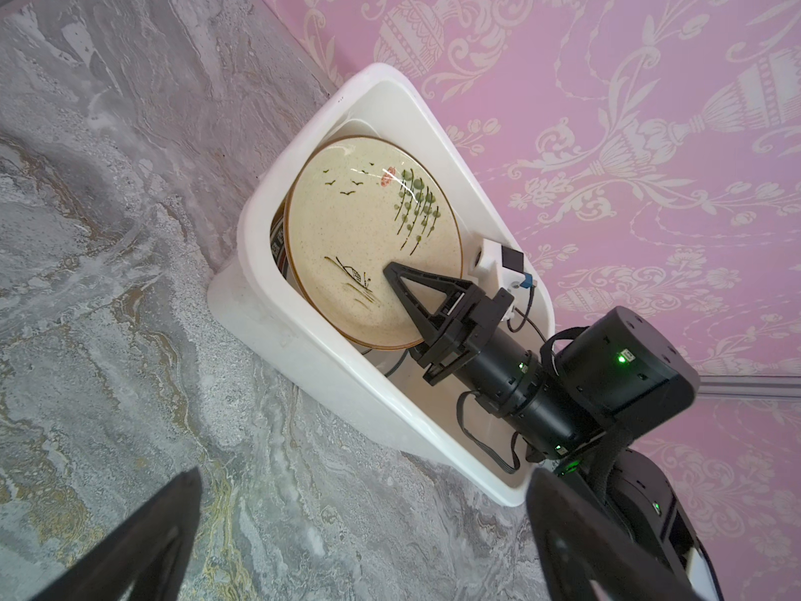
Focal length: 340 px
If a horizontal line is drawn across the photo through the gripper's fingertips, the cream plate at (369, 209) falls above it.
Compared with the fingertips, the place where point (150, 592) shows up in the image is lower.
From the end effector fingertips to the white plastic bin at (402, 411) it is 13.2 centimeters.
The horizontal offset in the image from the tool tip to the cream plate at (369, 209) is 0.9 centimeters right.
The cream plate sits 32.0 centimeters from the camera.
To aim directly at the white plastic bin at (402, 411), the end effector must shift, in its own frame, down.
